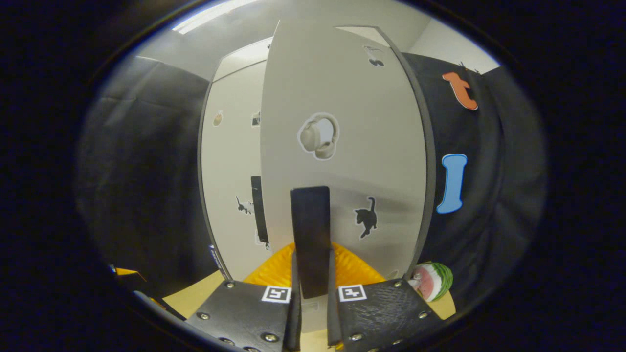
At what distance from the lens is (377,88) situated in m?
0.18

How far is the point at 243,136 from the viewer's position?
302 mm

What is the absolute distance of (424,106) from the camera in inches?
7.85

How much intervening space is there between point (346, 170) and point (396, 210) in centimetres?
10.0

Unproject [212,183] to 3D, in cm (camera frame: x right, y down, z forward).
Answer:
(-25.4, 1.0, 33.4)

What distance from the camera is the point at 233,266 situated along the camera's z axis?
37.3 cm

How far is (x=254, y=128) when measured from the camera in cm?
29.6

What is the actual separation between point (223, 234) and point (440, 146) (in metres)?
0.89

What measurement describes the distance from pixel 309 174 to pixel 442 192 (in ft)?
2.32

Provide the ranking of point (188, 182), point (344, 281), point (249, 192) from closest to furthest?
1. point (344, 281)
2. point (249, 192)
3. point (188, 182)

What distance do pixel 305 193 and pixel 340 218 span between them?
2.60 inches

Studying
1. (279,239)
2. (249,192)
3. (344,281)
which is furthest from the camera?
(249,192)

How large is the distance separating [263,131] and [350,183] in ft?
0.37

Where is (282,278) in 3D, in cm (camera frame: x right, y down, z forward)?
(-2.1, 7.3, 8.1)

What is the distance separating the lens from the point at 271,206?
152 millimetres

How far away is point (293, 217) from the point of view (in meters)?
0.12

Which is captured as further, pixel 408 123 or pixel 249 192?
pixel 249 192

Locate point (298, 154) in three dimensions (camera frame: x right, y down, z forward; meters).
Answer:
(-0.016, -0.029, 0.154)

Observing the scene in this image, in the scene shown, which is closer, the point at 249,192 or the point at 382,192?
the point at 382,192

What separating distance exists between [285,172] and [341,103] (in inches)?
4.53

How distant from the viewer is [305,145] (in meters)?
0.15

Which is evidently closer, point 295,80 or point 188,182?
point 295,80

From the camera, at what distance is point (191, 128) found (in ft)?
1.90
